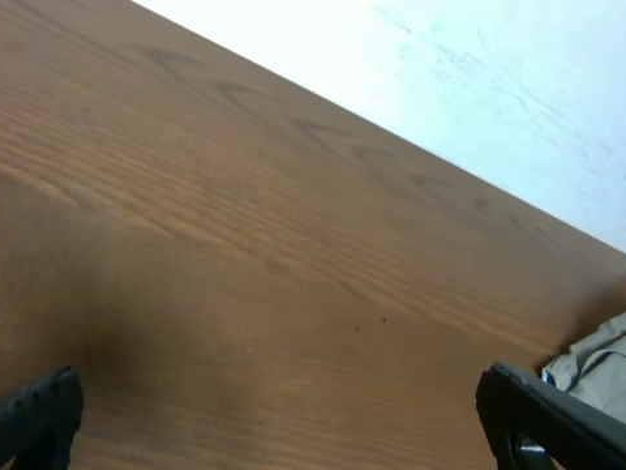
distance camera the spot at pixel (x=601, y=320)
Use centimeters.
Judging by eye, the spot at pixel (x=601, y=320) is 68.6 cm from the camera.

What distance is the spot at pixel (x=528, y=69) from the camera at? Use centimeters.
The spot at pixel (x=528, y=69) is at a depth of 62.2 cm.

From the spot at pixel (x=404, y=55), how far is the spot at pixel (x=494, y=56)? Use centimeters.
distance from the spot at pixel (x=404, y=55) to the spot at pixel (x=494, y=56) is roughly 12.5 cm

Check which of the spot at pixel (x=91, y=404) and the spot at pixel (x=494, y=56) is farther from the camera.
Of the pair the spot at pixel (x=91, y=404) and the spot at pixel (x=494, y=56), the one farther out is the spot at pixel (x=494, y=56).

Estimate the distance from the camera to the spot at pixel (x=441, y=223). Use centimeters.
The camera is separated from the spot at pixel (x=441, y=223) by 59.6 cm.

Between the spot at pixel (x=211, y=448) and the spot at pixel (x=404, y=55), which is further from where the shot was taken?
Between the spot at pixel (x=404, y=55) and the spot at pixel (x=211, y=448), the one lying at greater depth is the spot at pixel (x=404, y=55).

